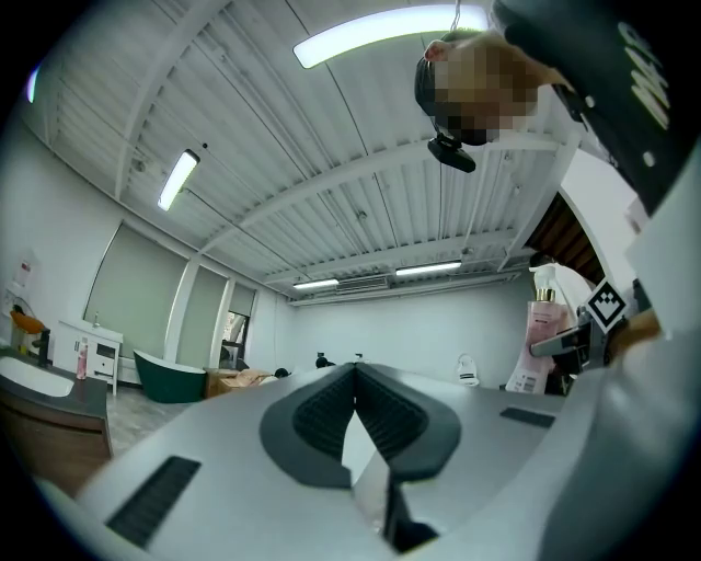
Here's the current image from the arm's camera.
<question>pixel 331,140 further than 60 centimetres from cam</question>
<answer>Yes.</answer>
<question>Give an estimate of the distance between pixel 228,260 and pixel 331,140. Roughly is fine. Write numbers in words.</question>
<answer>Three hundred twenty-two centimetres.</answer>
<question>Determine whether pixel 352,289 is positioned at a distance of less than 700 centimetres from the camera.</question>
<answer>Yes.</answer>
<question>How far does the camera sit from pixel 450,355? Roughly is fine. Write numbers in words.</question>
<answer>Three hundred fourteen centimetres.</answer>
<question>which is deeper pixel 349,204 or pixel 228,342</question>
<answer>Pixel 228,342.</answer>
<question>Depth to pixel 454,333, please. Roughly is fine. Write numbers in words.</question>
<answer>Three hundred twenty-six centimetres.</answer>
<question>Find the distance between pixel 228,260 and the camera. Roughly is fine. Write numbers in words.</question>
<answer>Three hundred twelve centimetres.</answer>
